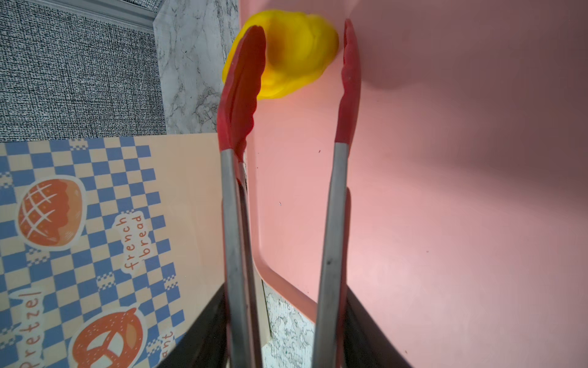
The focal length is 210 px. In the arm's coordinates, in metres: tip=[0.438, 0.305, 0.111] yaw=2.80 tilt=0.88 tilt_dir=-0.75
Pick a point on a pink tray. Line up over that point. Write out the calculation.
Pink tray: at (468, 269)
Going straight down, the gripper lands at: (371, 235)
Offset right in the image ~ 0.056 m
Offset up in the image ~ -0.001 m
Image right, in the arm's axes = (cos(yaw), sin(yaw)) = (cos(2.80), sin(2.80)) = (-0.942, 0.335)
Image up, in the arm's axes = (-sin(yaw), cos(yaw)) = (-0.335, -0.942)
Move = offset right * image right + offset up * image up = 0.056 * (-0.942, 0.335) + (-0.001) * (-0.335, -0.942) = (-0.052, 0.020) m
Goal = tip + move = (0.438, 0.305) + (-0.052, 0.020) = (0.386, 0.325) m
Length of the move = sqrt((-0.052)**2 + 0.020**2) = 0.056 m
Lined up to begin with (within 0.02 m)? 0.056 >= 0.02, so no
